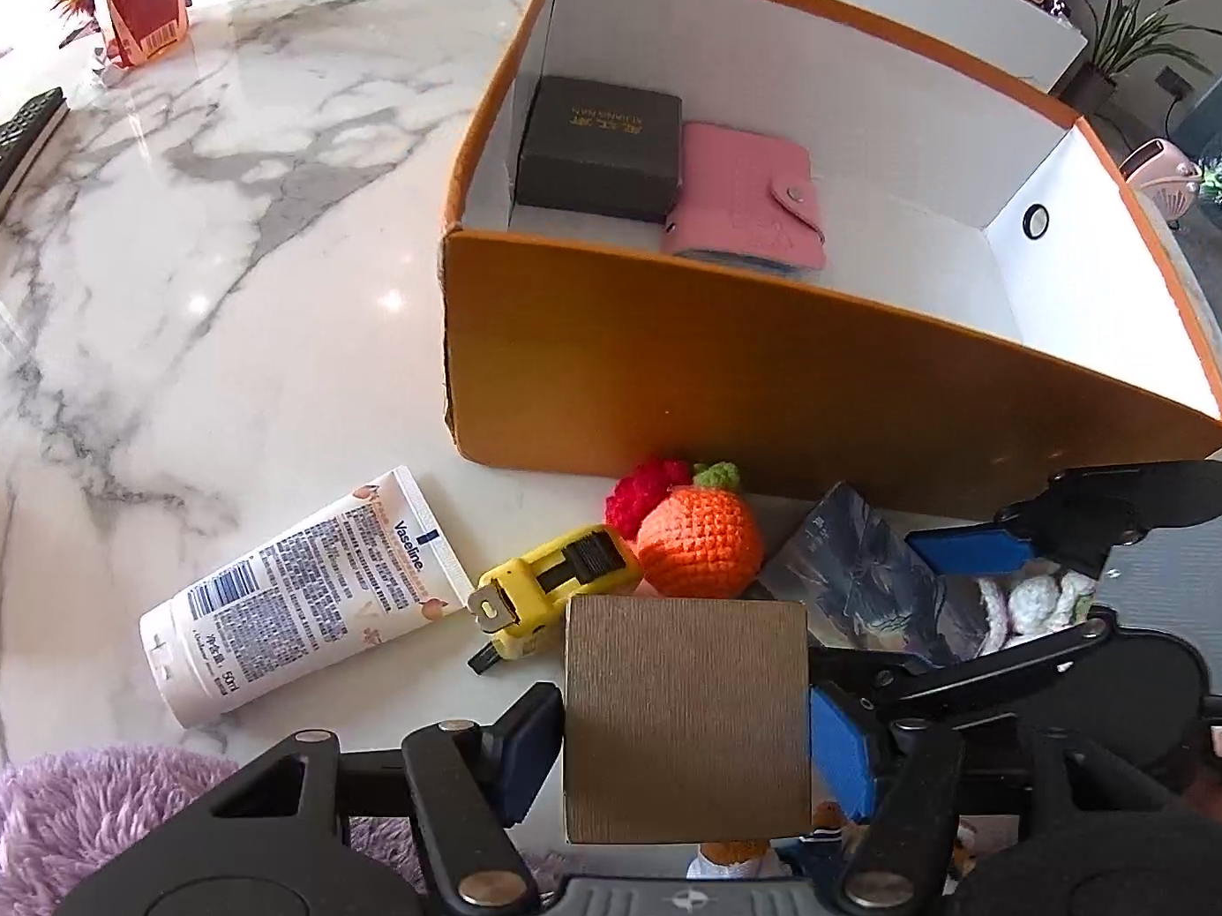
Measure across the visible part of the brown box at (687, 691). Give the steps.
Physical span ~ 5.4 cm
Edge pixels: (687, 601), (687, 844)
Apparent span = 844 - 601 = 243 px
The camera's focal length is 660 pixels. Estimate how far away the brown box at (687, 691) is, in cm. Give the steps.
Depth = focal length * physical span / apparent span = 660 * 5.4 / 243 = 14.7 cm
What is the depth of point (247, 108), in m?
0.263
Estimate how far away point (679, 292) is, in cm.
14.8
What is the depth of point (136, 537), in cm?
18.6
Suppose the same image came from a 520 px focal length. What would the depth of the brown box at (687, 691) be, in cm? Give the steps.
Depth = focal length * physical span / apparent span = 520 * 5.4 / 243 = 11.6 cm
